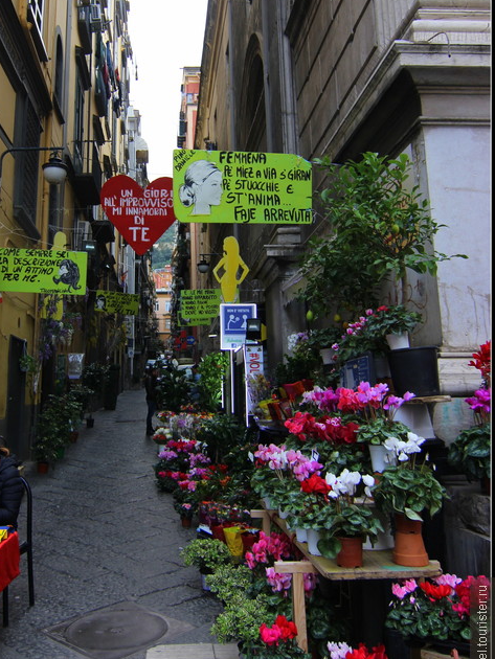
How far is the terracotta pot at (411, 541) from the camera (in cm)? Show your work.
Endpoints: (403, 515), (403, 566)
Physical size ≈ 25.8 cm
Size in pixels = 566 - 515 = 51 px
Focal length ≈ 650 px
Distance from the camera = focal length * physical size / size in pixels = 650 * 25.8 / 51 = 328.8 cm
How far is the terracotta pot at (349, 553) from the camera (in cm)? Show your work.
Endpoints: (349, 536), (349, 569)
Physical size ≈ 16.2 cm
Size in pixels = 569 - 536 = 33 px
Distance from the camera = focal length * physical size / size in pixels = 650 * 16.2 / 33 = 319.1 cm
